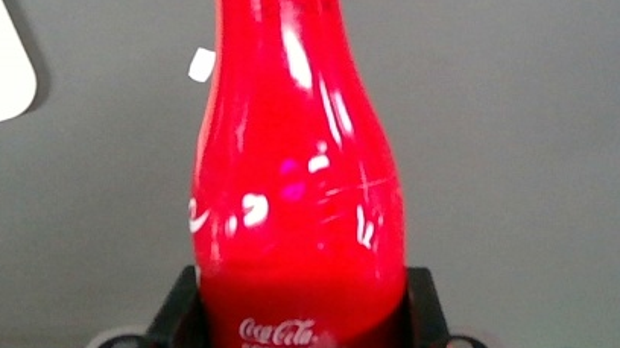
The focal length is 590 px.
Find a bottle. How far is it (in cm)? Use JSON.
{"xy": [297, 201], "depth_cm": 12.4}
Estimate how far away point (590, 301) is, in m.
0.657
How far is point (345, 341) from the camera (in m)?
0.129
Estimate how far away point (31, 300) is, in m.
0.568
